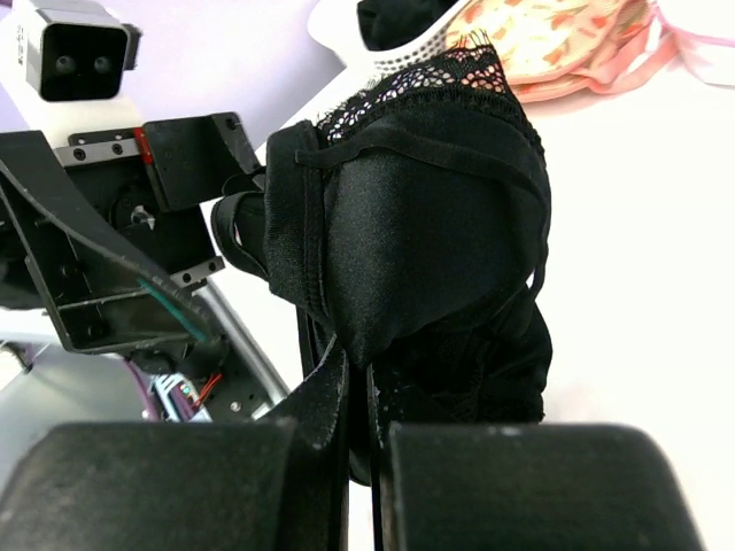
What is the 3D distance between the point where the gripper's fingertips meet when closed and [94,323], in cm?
13.5

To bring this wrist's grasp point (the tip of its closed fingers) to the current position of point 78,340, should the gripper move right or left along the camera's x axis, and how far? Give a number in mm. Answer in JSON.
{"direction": "left", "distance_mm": 127}

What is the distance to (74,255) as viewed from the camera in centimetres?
20.1

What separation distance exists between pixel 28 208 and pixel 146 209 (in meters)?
0.068

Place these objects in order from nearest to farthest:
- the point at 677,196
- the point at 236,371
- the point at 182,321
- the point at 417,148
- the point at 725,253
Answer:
the point at 417,148, the point at 182,321, the point at 725,253, the point at 677,196, the point at 236,371

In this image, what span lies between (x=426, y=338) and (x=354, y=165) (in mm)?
52

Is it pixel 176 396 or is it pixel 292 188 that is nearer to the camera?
pixel 292 188

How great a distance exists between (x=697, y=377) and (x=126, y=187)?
449 mm

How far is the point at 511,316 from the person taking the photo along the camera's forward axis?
0.140m

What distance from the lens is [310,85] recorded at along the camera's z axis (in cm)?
78.8

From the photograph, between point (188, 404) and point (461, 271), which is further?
point (188, 404)

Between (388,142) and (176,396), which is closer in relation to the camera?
(388,142)

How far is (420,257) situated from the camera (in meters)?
0.118

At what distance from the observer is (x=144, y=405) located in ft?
1.906

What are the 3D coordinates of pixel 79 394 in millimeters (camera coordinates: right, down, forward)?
(-407, 168, 634)

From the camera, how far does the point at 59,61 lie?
21.3cm

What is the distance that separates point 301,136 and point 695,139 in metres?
0.503

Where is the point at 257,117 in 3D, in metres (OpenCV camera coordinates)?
(-0.184, -0.272, 0.766)

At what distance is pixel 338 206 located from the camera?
0.125 meters

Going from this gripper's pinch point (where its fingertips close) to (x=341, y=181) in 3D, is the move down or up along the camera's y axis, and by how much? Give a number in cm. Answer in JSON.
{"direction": "up", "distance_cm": 4.7}

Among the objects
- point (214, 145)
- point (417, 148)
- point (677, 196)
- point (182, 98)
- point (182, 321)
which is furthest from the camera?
point (182, 98)

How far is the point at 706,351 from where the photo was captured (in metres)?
0.378

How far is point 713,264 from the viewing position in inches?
16.00

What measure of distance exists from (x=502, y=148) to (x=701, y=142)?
0.470 m

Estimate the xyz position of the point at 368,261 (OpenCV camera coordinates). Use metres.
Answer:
(0.001, -0.004, 0.117)

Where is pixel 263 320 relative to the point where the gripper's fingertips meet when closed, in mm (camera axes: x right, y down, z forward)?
(-128, 36, 424)

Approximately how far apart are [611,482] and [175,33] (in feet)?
2.426
